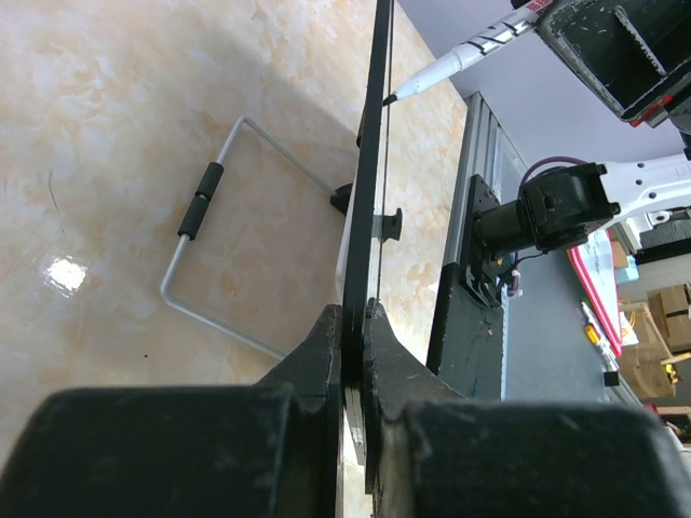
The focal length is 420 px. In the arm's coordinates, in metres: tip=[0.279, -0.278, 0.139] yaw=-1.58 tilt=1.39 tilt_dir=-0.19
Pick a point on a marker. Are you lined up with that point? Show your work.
Marker: at (519, 22)
Where the gripper would land, going straight down: (194, 365)
Error right in the image ≈ 0.025 m
Error up in the image ≈ 0.112 m
Image right, in the arm's axes = (cos(yaw), sin(yaw)) = (cos(-1.58), sin(-1.58)) = (-0.009, -1.000)
Image up, in the arm's axes = (-sin(yaw), cos(yaw)) = (1.000, -0.009)
Move = error right × image right + error up × image up = 0.025 × (-0.009, -1.000) + 0.112 × (1.000, -0.009) = (0.112, -0.026) m
Target = tip + move = (0.279, -0.278) + (0.112, -0.026) = (0.391, -0.304) m
Length of the move = √(0.112² + (-0.026)²) = 0.115 m
Lined up (within 0.02 m)? 0.115 ≥ 0.02, so no
